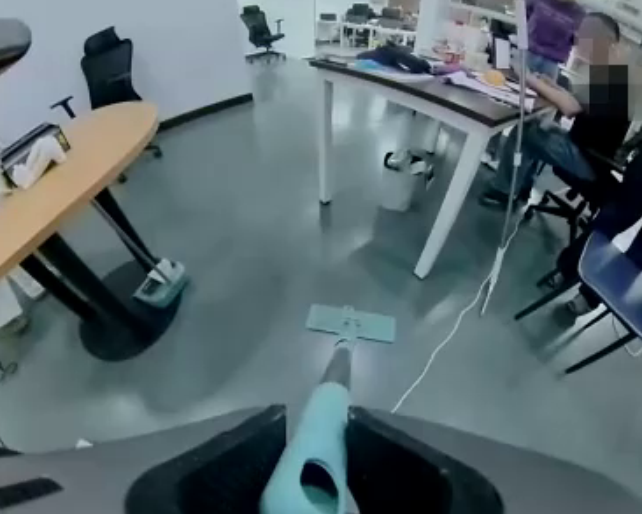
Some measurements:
<question>Tell me if pixel (514, 204) is nearer to the camera than 100 cm.</question>
<answer>No</answer>
<question>please estimate depth for pixel (230, 309)
I need it in cm.</question>
<answer>107.0 cm</answer>
<question>300 cm — is pixel (306, 242) closer than that to the camera?</question>
<answer>Yes</answer>
<question>For the log: distance between pixel (441, 153) and pixel (442, 418)? I need it in cm.</question>
<answer>195.5 cm</answer>
<question>How far from pixel (514, 204) is pixel (230, 309)? I need it in cm.</question>
<answer>183.6 cm</answer>
